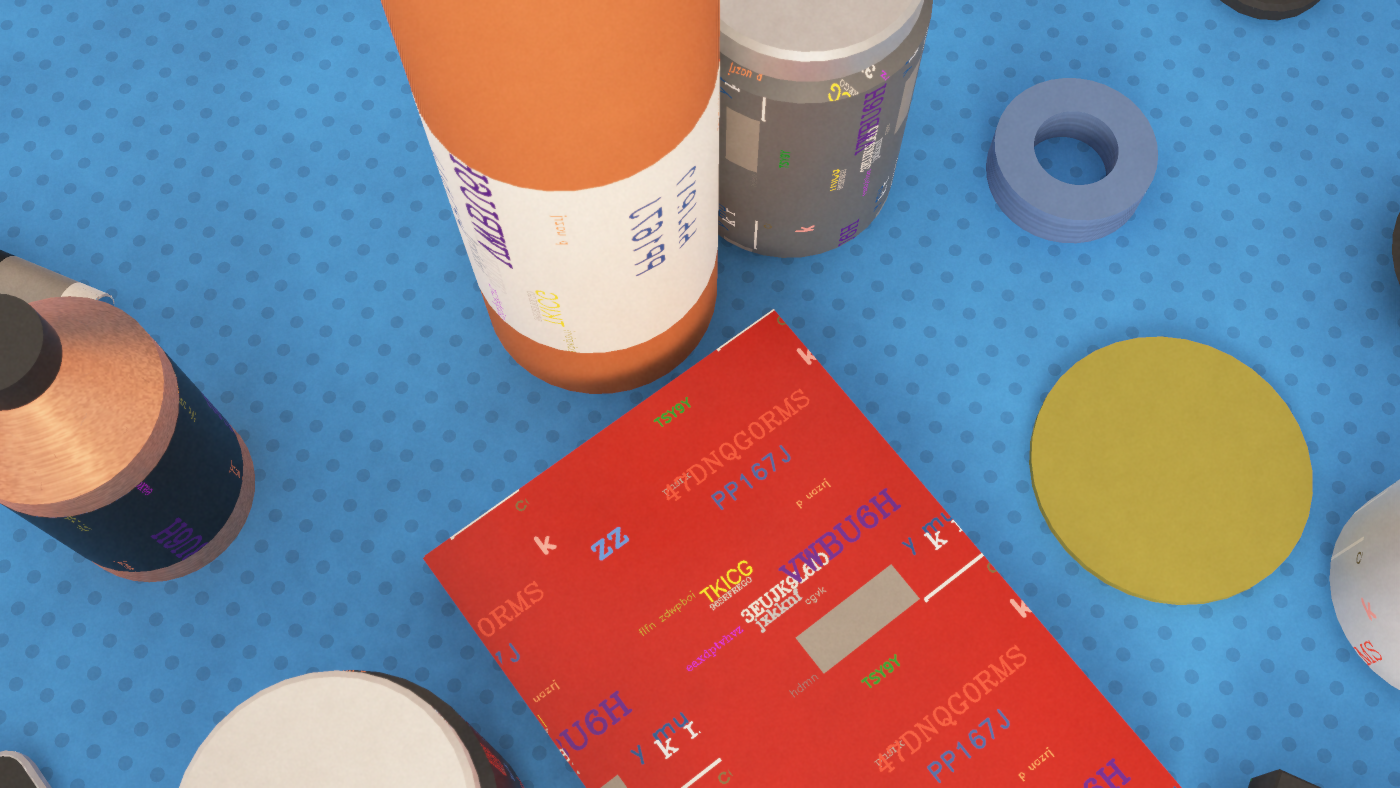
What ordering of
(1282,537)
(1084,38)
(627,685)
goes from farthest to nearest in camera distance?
1. (1084,38)
2. (1282,537)
3. (627,685)

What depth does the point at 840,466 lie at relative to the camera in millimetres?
511

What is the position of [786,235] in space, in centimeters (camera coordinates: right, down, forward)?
(3.2, -5.8, 54.3)

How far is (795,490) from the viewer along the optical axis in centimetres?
50.8

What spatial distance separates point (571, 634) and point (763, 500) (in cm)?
7.9

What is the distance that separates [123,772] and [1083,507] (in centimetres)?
34.4

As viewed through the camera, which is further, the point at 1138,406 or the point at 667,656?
the point at 1138,406

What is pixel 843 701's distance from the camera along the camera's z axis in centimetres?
48.2

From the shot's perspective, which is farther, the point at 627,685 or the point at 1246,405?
the point at 1246,405

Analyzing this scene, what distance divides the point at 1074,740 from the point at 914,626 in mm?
62

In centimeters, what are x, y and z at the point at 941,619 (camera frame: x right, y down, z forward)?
(8.0, 7.5, 49.2)

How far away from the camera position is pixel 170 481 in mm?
465

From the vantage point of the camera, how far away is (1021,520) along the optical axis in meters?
0.53

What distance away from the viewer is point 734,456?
0.51 m

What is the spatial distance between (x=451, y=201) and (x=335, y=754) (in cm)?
16.9

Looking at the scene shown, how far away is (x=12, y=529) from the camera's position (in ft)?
1.74

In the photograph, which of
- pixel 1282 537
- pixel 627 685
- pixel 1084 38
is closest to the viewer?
pixel 627 685

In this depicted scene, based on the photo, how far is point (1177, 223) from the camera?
1.875 ft

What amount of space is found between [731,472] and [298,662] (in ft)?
0.54

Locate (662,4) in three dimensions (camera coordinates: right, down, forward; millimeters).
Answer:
(-9, -90, 344)

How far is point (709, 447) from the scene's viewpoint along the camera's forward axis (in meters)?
0.51

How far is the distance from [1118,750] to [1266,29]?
30.7 centimetres
